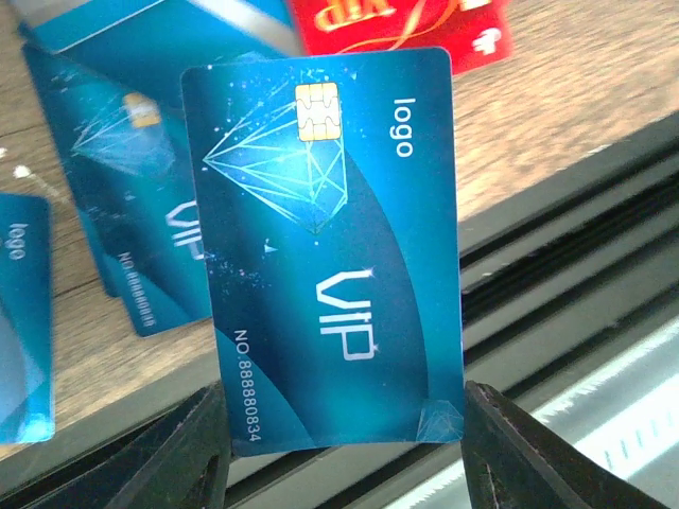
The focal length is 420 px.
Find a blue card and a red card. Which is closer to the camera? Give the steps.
Blue card: pixel (324, 156), depth ≈ 8.3 cm
Red card: pixel (468, 27), depth ≈ 16.6 cm
Comparison: 8.3 < 16.6
Answer: blue card
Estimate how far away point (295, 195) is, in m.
0.085
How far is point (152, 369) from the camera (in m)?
0.152
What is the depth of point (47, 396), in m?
0.143
